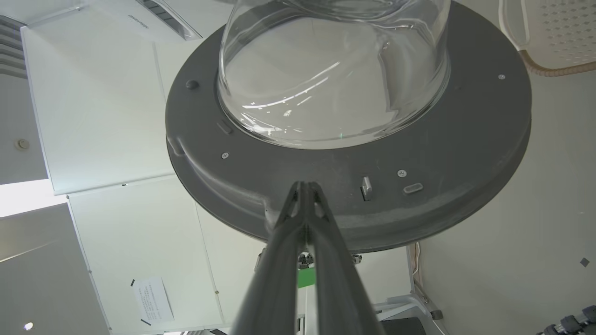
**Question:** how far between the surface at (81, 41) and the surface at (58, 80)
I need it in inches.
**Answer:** 6.5 inches

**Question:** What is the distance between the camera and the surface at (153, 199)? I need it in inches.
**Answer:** 31.6 inches

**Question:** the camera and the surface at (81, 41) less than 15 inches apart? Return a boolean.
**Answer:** false

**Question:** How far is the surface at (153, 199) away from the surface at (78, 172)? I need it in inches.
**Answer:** 10.7 inches

